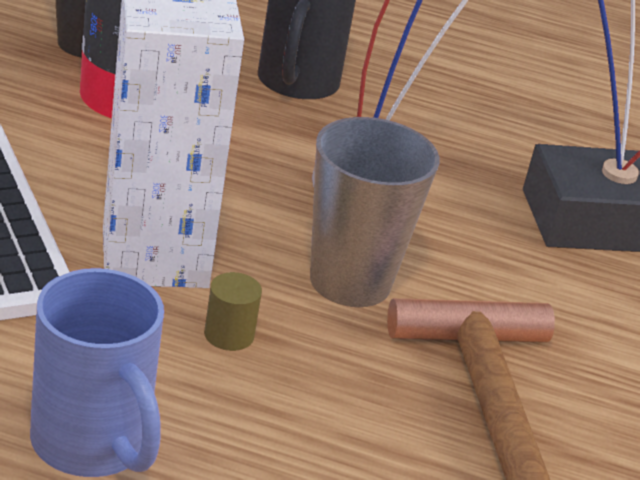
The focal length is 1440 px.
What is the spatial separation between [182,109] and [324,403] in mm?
204

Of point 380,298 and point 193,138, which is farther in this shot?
point 380,298

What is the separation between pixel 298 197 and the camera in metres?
1.09

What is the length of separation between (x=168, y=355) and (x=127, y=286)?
0.352 feet

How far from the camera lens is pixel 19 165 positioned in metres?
1.04

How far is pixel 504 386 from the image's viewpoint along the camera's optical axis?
2.960 feet

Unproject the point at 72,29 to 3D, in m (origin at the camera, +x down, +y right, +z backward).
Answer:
(-0.174, -0.205, -1.190)

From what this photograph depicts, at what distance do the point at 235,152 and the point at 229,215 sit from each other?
0.286 ft

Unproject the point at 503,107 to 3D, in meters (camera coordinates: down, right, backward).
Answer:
(-0.115, 0.160, -1.250)

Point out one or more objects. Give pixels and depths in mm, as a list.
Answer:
- mug [305, 46]: 1178 mm
- box [170, 138]: 902 mm

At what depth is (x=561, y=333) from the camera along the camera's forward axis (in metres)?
1.00

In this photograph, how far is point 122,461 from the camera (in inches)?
31.54

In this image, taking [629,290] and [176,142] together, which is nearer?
[176,142]

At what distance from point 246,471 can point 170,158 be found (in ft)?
0.68

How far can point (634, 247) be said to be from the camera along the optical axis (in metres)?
1.09

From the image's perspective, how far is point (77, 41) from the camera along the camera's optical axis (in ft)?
3.92

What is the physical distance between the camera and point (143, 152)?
90.5cm

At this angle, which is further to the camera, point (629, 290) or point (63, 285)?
point (629, 290)
